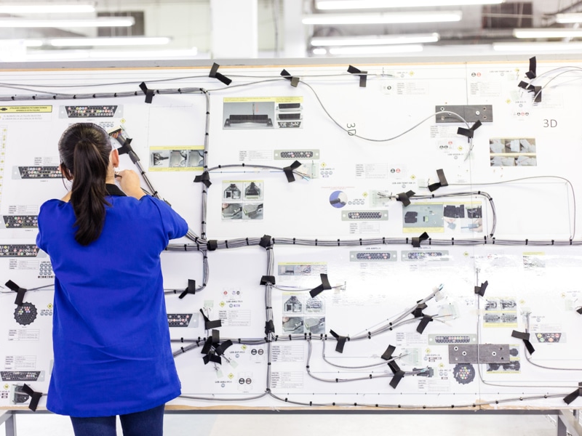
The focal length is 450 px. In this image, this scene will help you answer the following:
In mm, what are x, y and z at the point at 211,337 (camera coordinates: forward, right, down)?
(1700, -303, 454)

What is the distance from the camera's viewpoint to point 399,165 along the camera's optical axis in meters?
1.79

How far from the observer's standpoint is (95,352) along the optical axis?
1.21 meters

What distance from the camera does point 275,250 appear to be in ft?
5.72

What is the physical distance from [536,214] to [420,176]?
46 centimetres

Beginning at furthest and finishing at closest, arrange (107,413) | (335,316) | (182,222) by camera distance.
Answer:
1. (335,316)
2. (182,222)
3. (107,413)

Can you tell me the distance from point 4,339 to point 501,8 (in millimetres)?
6437

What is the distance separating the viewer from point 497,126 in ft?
5.87

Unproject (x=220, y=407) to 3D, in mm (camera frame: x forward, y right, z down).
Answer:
(1696, -269, 717)

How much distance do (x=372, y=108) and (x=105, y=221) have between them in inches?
43.7

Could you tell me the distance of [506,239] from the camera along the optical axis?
1740mm

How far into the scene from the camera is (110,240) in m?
1.21

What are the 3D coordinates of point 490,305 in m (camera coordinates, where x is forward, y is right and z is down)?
(1.73, 0.76, 0.33)

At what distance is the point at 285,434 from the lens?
2680 mm

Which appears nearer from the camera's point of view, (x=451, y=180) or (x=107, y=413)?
(x=107, y=413)

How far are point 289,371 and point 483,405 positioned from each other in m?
0.73

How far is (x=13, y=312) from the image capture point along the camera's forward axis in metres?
1.72

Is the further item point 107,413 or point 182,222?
point 182,222

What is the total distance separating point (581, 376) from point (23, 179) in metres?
2.28

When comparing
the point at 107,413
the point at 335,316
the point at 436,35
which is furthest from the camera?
the point at 436,35

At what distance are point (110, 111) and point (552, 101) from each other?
1761 millimetres

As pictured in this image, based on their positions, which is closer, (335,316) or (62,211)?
(62,211)

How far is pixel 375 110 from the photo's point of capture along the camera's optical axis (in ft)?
5.90
